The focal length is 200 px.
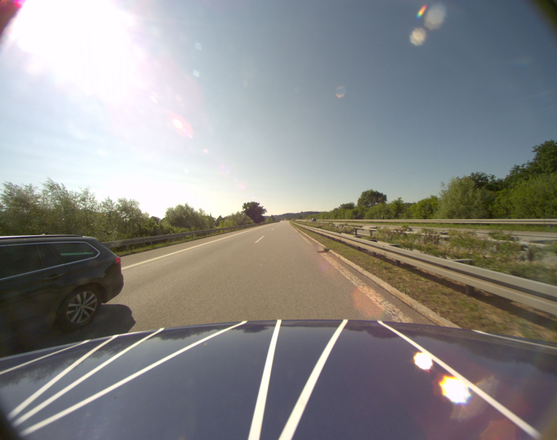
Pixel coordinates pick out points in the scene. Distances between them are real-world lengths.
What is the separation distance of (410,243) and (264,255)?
5833mm

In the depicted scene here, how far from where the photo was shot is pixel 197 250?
11665 mm

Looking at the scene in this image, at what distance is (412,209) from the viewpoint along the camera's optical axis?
3199cm

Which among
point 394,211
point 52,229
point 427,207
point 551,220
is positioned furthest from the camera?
point 394,211

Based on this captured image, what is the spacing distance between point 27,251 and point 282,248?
9.45 metres

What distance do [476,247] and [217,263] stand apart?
7534 millimetres

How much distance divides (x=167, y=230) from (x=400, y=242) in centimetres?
1943

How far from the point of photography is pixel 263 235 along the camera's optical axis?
21049mm

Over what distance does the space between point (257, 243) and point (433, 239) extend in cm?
1067

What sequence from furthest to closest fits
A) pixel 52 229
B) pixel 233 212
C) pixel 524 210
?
1. pixel 233 212
2. pixel 524 210
3. pixel 52 229

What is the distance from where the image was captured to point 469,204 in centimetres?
1928

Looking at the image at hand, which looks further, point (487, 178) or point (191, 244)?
point (487, 178)

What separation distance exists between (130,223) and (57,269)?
2047 cm

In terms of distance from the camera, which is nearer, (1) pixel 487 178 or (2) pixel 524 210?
(2) pixel 524 210

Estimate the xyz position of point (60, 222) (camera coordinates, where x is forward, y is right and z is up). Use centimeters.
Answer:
(1232, -1381, -5)

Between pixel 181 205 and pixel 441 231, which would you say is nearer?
pixel 441 231

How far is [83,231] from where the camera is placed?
12918mm

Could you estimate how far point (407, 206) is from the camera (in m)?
34.9

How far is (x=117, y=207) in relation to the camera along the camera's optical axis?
18.7m

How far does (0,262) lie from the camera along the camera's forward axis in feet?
7.39

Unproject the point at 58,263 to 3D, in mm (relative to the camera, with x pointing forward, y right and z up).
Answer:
(2774, -3128, -582)

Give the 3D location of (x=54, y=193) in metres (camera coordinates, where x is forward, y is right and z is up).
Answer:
(12.73, -14.64, 1.88)

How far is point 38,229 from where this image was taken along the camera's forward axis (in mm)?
11717
